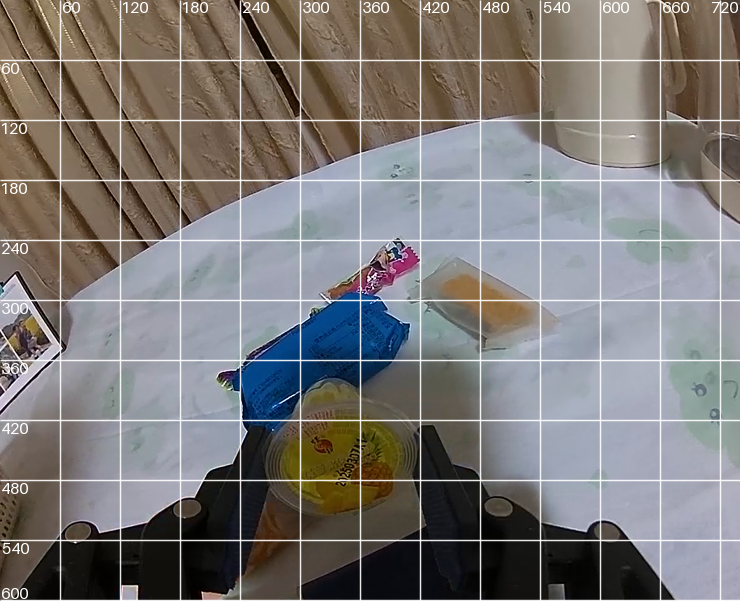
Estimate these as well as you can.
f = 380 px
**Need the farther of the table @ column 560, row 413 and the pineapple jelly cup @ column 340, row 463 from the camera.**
The table

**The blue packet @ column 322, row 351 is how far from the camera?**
0.188 m

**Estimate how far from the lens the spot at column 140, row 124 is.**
0.663 m

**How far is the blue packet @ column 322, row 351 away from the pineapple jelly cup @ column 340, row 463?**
0.086 m

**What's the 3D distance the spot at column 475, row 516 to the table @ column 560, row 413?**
0.086 m

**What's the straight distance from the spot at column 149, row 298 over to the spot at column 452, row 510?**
0.427 m

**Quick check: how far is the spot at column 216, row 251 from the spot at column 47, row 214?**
0.920 m

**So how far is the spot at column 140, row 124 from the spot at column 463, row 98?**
0.696 m

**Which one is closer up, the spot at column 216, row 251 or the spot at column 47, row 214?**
The spot at column 216, row 251

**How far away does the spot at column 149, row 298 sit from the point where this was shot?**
0.395 m

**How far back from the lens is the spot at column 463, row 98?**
0.712 m

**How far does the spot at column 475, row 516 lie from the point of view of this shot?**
0.072 m

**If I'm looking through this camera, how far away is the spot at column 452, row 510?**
0.074 m

